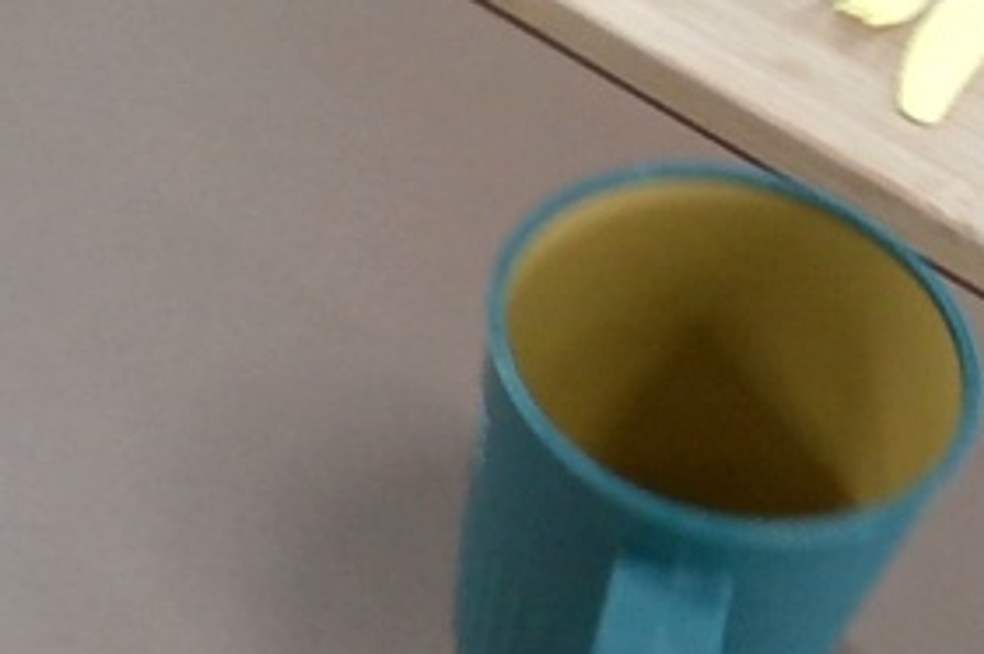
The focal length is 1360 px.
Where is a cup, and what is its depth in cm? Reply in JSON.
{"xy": [730, 375], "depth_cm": 26.4}
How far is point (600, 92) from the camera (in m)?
0.419
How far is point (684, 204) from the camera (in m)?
0.241
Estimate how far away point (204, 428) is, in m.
0.313
